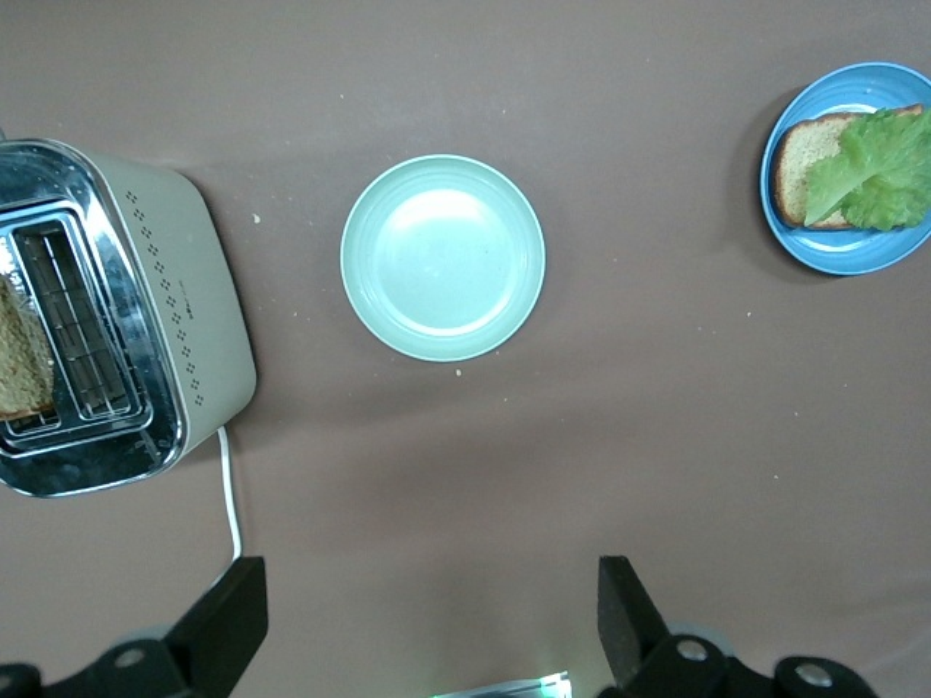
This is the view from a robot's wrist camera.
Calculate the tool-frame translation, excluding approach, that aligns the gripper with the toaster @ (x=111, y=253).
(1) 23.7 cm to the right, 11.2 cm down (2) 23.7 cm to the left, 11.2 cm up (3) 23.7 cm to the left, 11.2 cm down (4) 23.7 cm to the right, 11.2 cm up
2

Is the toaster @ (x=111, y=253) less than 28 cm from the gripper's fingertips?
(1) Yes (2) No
2

